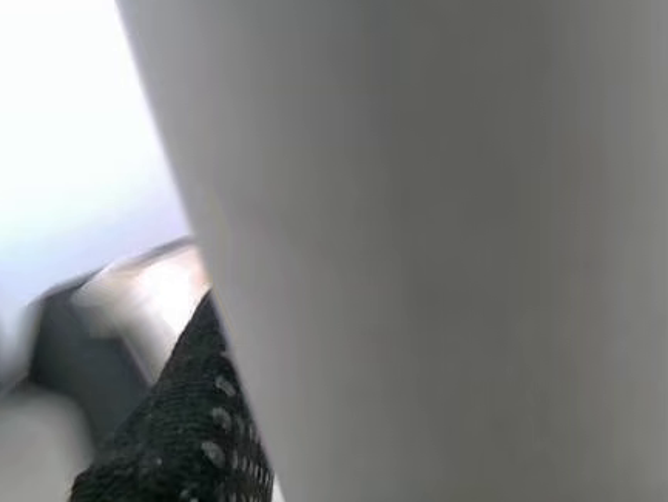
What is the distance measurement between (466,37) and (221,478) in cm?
4.9

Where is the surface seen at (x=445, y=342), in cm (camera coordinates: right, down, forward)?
(0.9, 0.7, 4.8)

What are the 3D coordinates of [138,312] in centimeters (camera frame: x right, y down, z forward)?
(-14.8, 4.7, 48.2)

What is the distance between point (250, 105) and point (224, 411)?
3.6cm

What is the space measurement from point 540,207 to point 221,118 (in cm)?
2.3

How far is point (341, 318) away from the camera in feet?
0.161

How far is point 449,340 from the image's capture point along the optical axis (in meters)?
0.048

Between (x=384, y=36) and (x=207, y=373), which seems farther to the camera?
(x=207, y=373)

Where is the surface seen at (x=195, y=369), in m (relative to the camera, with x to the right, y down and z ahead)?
(-0.015, 0.013, 0.070)

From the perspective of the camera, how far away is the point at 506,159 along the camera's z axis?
0.041 m

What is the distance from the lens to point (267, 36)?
0.130ft

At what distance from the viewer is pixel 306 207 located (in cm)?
4.6

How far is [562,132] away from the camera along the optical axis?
0.040m

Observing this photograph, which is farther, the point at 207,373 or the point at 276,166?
the point at 207,373

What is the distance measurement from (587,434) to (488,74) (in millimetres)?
33

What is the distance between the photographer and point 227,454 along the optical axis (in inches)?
2.58

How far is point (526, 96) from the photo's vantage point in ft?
0.129

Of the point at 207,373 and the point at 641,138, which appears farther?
the point at 207,373

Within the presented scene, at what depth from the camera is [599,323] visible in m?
0.048
